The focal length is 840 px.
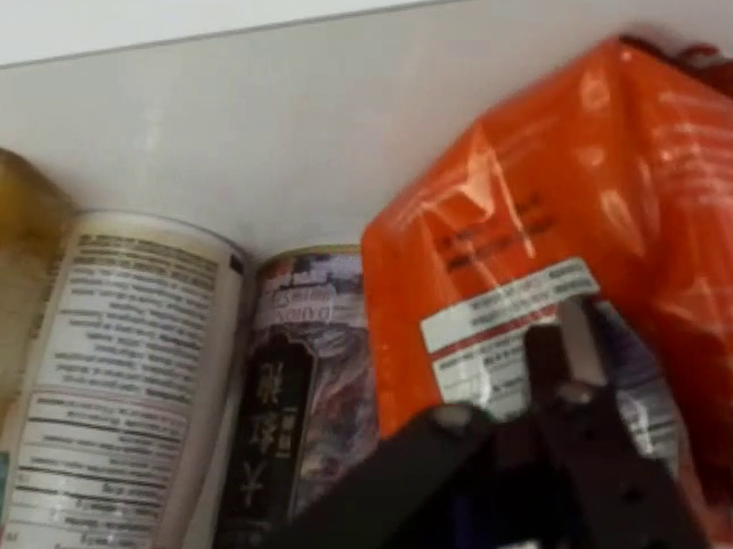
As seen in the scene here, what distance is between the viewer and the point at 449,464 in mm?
111

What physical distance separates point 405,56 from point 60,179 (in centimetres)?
12.6

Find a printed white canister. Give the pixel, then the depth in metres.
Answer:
(112, 404), 0.247 metres

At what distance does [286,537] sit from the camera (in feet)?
0.328

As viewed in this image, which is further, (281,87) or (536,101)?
(281,87)

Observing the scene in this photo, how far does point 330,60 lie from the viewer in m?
0.171

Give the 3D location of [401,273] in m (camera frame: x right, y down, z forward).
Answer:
(0.008, 0.000, 0.192)

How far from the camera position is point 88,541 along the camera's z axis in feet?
0.775

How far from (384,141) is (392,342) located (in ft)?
0.155

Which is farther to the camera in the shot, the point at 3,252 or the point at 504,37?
the point at 3,252

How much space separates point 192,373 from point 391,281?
0.298 ft

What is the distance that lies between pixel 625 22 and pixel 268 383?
0.162 m

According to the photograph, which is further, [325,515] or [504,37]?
[504,37]

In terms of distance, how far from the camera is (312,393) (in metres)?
0.255

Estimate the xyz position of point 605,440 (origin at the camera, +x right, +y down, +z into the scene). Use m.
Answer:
(0.033, 0.023, 0.114)

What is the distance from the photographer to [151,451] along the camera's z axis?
0.817 ft

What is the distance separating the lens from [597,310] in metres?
0.156

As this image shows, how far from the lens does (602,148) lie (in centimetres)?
15.0
